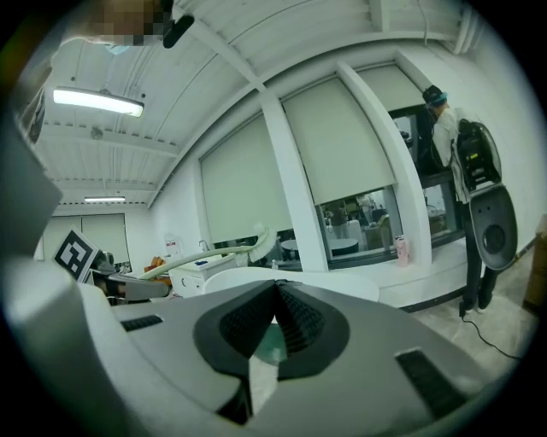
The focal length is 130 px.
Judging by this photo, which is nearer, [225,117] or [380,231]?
[380,231]

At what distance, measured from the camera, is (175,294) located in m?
2.007

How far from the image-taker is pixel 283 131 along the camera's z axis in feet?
3.857

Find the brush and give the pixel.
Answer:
(213, 253)

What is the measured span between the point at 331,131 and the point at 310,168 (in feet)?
1.450

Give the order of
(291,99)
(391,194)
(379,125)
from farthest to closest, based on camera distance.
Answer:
(291,99)
(391,194)
(379,125)

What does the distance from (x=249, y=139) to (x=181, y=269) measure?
6.202ft

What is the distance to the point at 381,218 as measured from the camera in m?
1.127

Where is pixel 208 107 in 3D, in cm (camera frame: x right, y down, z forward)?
(-96.3, -160.4, 143.6)

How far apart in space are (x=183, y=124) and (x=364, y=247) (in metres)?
3.058

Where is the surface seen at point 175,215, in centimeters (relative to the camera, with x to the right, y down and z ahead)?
(-215.5, -4.0, 244.2)

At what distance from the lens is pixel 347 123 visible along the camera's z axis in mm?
992

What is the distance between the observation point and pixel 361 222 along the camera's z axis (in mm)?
1238

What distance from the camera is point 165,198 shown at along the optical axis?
285.4 cm

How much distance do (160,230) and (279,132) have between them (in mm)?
4260

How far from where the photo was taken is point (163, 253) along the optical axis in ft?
10.452

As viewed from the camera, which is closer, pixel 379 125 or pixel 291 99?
pixel 379 125

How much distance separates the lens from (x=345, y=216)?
51.82 inches
